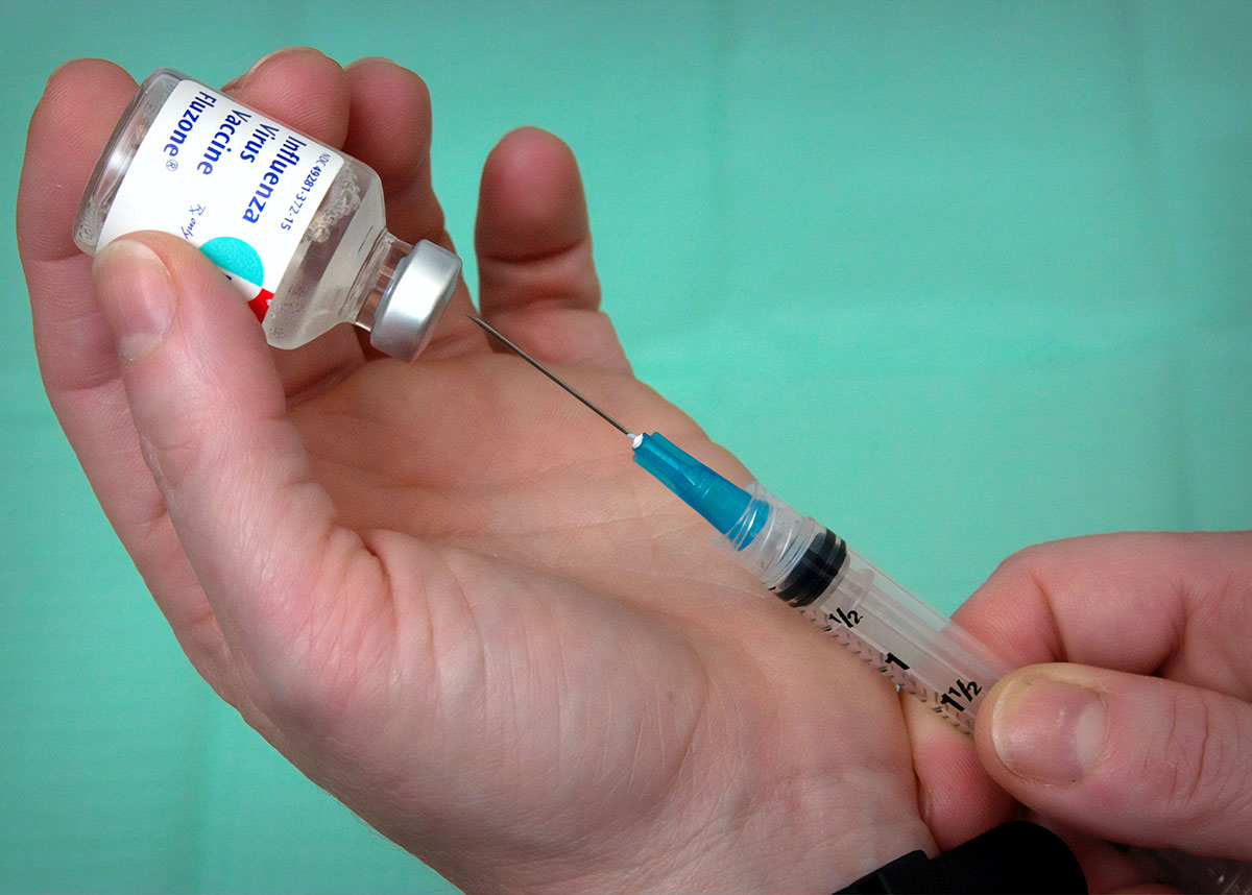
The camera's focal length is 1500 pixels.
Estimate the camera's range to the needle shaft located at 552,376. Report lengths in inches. Seen from the camera, the needle shaft located at 552,376 lies at a depth of 7.2 in.
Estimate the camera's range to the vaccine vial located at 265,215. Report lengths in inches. Seen from the camera, the vaccine vial located at 265,215 lies at a depth of 6.4 in.
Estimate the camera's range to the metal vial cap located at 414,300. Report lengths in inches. Seen from the camera, the metal vial cap located at 414,300 lies at a depth of 6.8 in.
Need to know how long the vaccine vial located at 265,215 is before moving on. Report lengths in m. The true length of the vaccine vial located at 265,215, not its pixel size, is 0.041 m.
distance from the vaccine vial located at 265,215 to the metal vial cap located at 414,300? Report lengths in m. A string stretched from the vaccine vial located at 265,215 to the metal vial cap located at 414,300 would measure 0.020 m.
